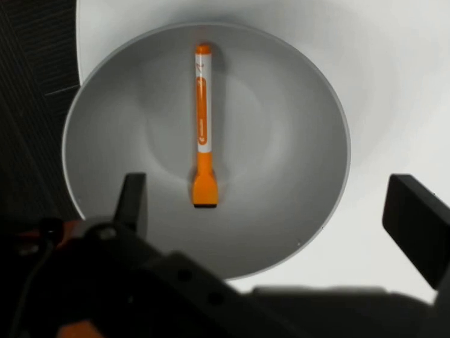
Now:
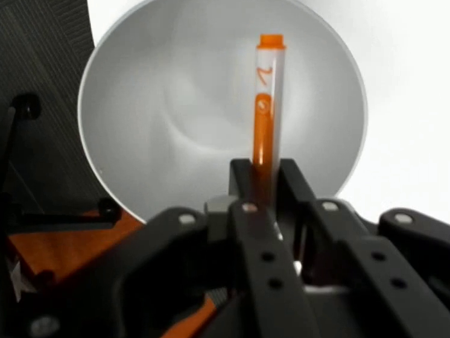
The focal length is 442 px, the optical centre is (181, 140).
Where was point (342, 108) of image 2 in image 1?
[324, 153]
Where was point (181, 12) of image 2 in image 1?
[176, 45]
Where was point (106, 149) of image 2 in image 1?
[85, 178]
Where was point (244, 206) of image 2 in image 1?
on the gripper
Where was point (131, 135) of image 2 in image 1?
[110, 164]
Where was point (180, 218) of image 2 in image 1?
on the gripper
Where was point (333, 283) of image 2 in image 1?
on the gripper
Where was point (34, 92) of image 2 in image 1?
out of view
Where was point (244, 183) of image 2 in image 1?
on the gripper
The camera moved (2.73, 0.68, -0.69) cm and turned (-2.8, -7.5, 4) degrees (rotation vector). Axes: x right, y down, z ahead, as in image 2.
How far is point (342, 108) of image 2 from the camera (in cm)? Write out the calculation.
Match in image 1: (324, 153)
Lens distortion: small
Corrected for the turn = (324, 153) rotated by (2.8, 7.5, -4) degrees = (391, 119)
Shift in x = 391 − 342 = 49 px
Pixels from centre = 391 − 181 = 210 px
Depth = (focal length × move right − pixels from centre × move ahead) / shift = (442 × 2.73 − 210 × (-0.69)) / 49 = (1206.66 − (-144.9)) / 49 = 1351.56 / 49 = 27.6 cm
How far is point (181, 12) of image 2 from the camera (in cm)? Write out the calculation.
Match in image 1: (176, 45)
Lens distortion: small
Corrected for the turn = (176, 45) rotated by (2.8, 7.5, -4) degrees = (227, 20)
Shift in x = 227 − 181 = 46 px
Pixels from centre = 227 − 181 = 46 px
Depth = (focal length × move right − pixels from centre × move ahead) / shift = (442 × 2.73 − 46 × (-0.69)) / 46 = (1206.66 − (-31.74)) / 46 = 1238.4 / 46 = 26.9 cm
